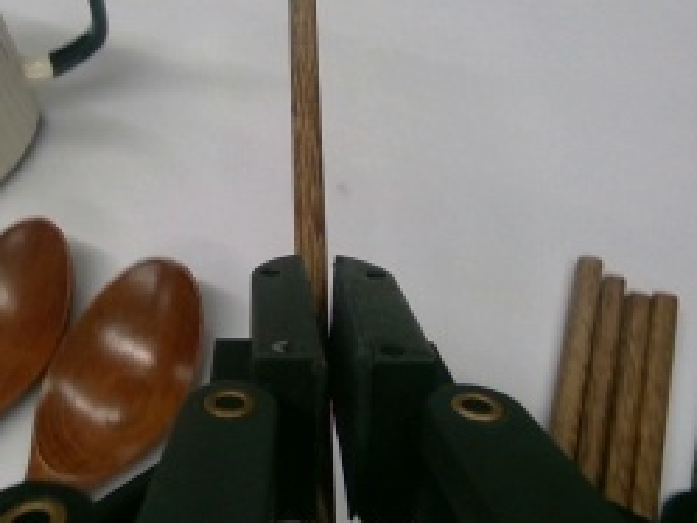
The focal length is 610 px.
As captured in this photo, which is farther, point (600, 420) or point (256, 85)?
point (256, 85)

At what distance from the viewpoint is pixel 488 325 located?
0.621 ft

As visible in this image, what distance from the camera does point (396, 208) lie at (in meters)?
0.212

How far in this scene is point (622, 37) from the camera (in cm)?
26.1

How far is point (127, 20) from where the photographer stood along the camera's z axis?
0.856ft

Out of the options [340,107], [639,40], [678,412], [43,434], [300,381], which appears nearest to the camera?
[300,381]

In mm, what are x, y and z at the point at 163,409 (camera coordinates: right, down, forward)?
(-51, 41, 161)

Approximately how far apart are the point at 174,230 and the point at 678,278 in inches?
6.27

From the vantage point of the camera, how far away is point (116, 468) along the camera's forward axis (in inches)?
6.01

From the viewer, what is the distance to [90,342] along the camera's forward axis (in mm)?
167

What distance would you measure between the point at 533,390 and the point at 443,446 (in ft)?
0.402

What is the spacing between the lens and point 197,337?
0.168 m

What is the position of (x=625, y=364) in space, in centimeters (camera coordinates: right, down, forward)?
(7.4, 2.8, 17.8)

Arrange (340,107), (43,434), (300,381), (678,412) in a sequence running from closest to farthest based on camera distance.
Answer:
1. (300,381)
2. (43,434)
3. (678,412)
4. (340,107)

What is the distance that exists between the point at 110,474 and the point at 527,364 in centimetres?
12.0

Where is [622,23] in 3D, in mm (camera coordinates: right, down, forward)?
(110, -97, 265)

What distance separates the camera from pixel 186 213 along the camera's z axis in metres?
0.207

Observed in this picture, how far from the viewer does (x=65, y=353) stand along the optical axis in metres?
0.165

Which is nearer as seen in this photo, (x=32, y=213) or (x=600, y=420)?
(x=600, y=420)

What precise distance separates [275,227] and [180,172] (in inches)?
1.73

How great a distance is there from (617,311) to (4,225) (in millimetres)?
201

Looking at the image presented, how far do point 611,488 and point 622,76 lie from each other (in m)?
0.159

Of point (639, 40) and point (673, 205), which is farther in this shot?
point (639, 40)
